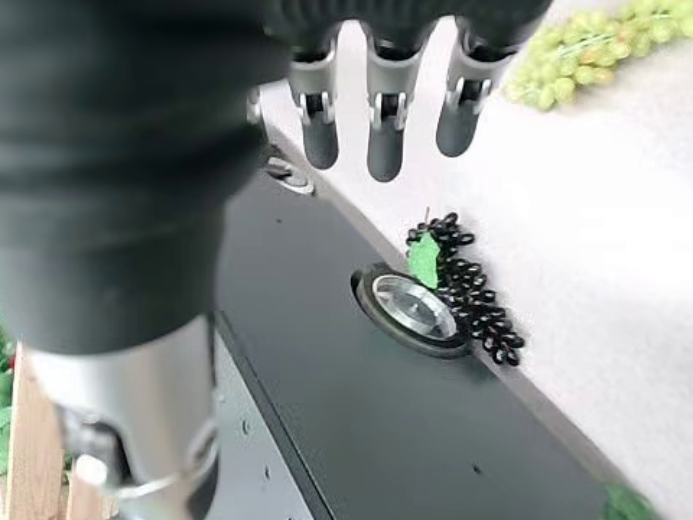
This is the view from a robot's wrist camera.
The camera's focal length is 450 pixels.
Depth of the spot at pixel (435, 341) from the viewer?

65.3 centimetres

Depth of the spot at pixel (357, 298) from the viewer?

67.0 centimetres

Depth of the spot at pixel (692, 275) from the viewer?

54.6 centimetres

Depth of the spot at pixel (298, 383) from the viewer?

43.6 centimetres

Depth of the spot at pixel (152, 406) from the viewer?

6.5 centimetres

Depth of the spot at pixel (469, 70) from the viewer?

13.4 centimetres

